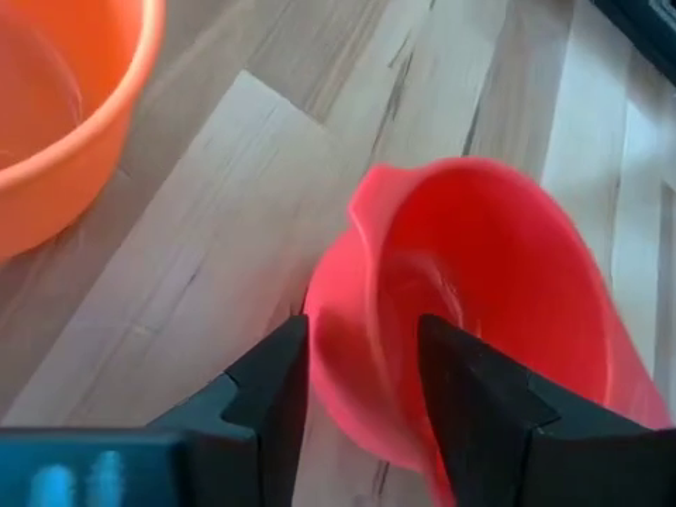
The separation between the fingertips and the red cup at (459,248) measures 5.4 centimeters.
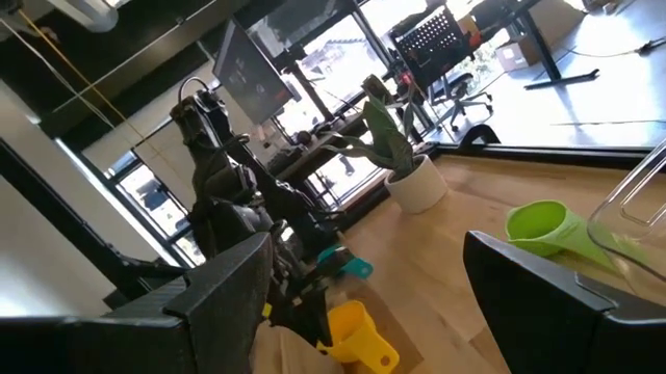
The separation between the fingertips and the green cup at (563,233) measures 30.4 centimeters.
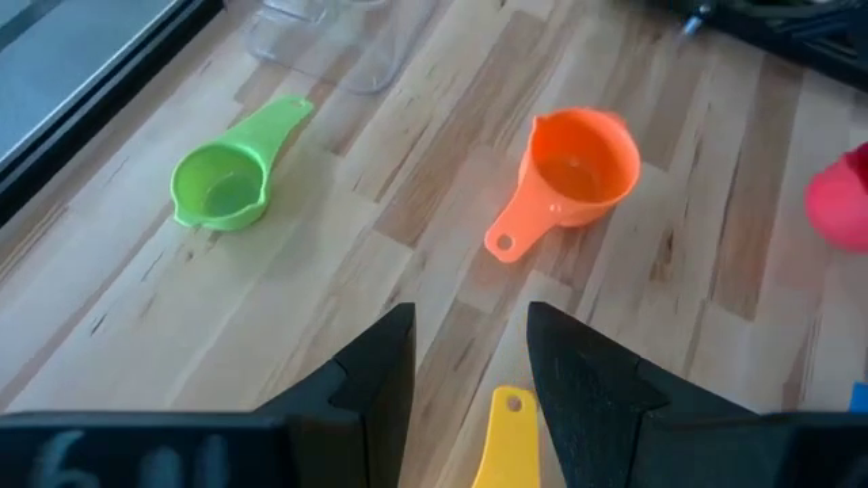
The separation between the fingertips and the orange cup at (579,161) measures 30.9 centimeters.
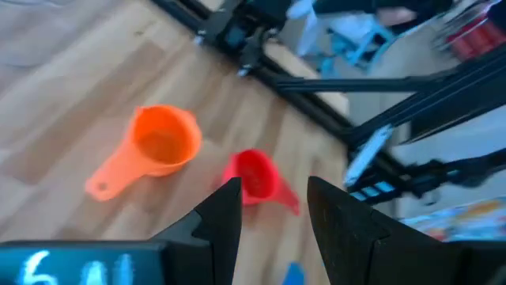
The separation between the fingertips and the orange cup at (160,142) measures 29.3 centimeters.
